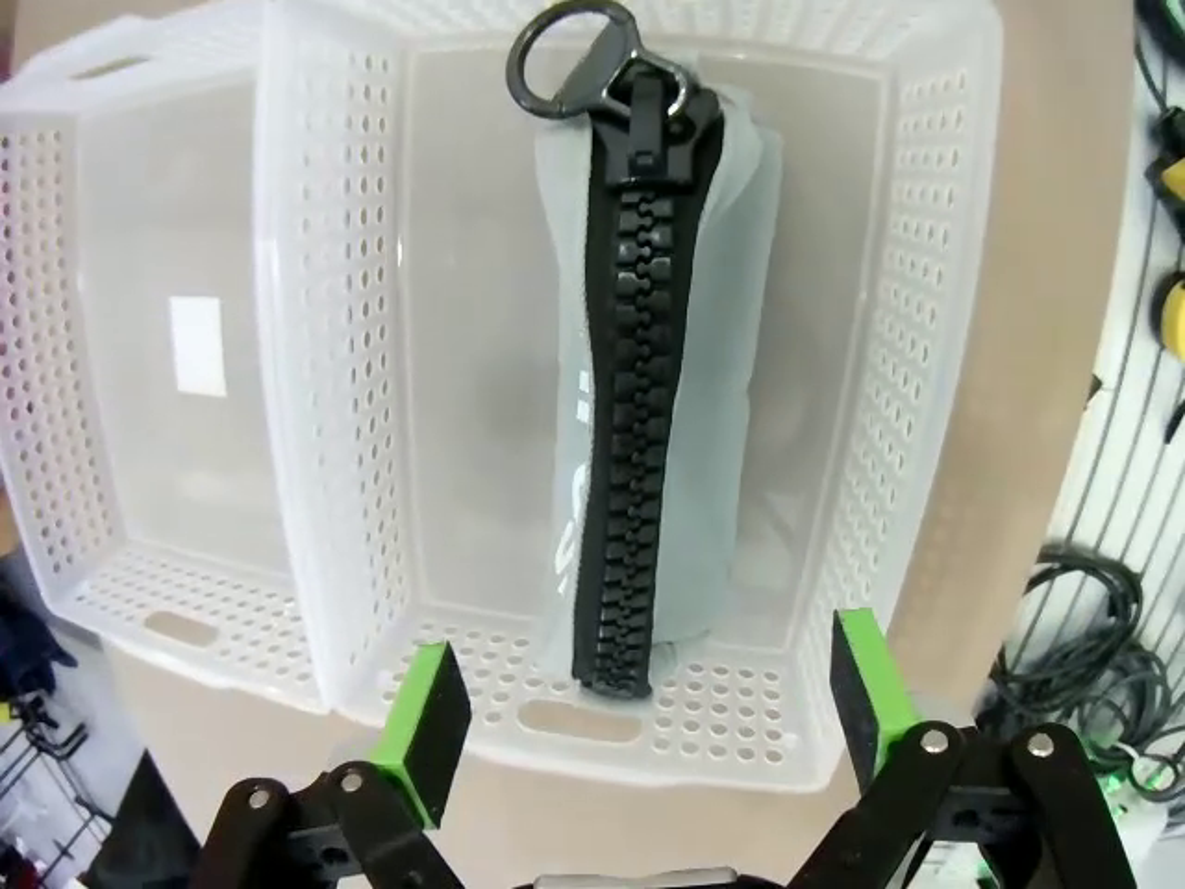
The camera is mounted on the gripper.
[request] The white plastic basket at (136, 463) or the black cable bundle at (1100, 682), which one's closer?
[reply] Pretty sure it's the white plastic basket.
